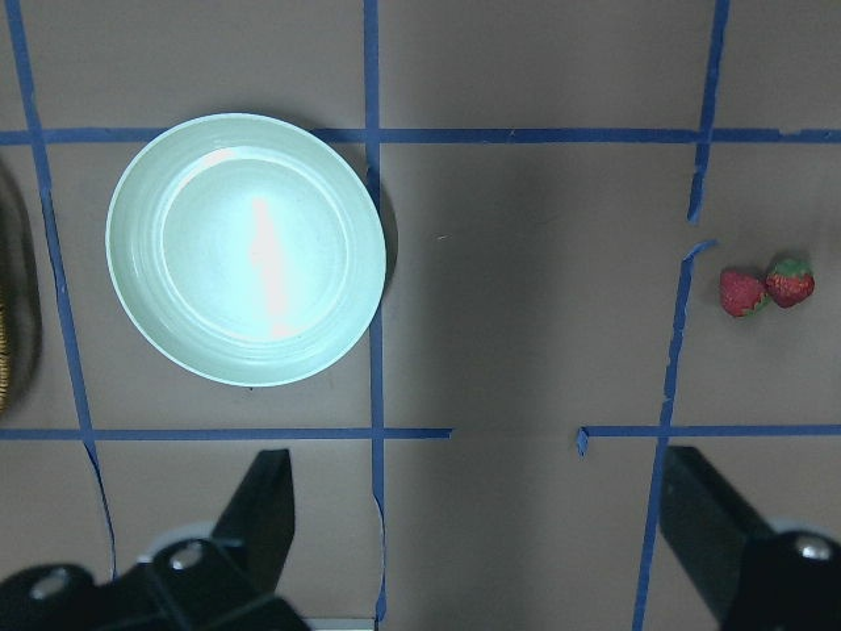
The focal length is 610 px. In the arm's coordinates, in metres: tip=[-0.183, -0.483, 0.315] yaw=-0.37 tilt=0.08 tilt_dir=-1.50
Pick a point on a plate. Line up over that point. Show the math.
Plate: pixel (246, 246)
Going straight down, the gripper lands at: (441, 249)
Error right in the image ~ -0.144 m
Error up in the image ~ 0.005 m
Image right, in the arm's axes = (cos(yaw), sin(yaw)) = (cos(-0.37), sin(-0.37)) = (0.932, -0.362)
Image up, in the arm's axes = (-sin(yaw), cos(yaw)) = (0.362, 0.932)
Move = error right * image right + error up * image up = -0.144 * (0.932, -0.362) + 0.005 * (0.362, 0.932) = (-0.132, 0.057) m
New position = tip + move = (-0.183, -0.483) + (-0.132, 0.057) = (-0.315, -0.426) m
Distance to move = sqrt((-0.132)**2 + 0.057**2) = 0.144 m
Already lined up (within 0.02 m)? 0.144 >= 0.02, so no
